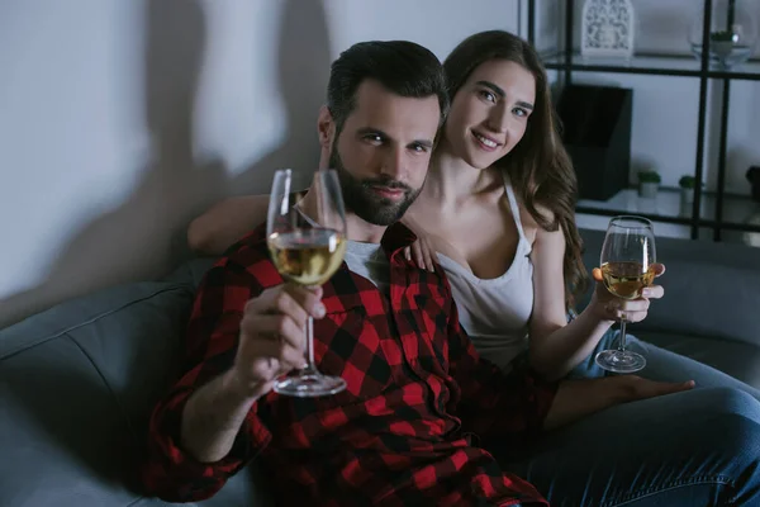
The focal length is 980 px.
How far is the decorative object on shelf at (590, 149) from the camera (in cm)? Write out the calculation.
Opposite edges: (597, 85), (592, 200)
Physical span ≈ 39.5 cm
Span in pixels = sqrt((597 - 592)^2 + (200 - 85)^2) = 115 px
Distance = focal length * physical span / span in pixels = 980 * 39.5 / 115 = 336.6 cm
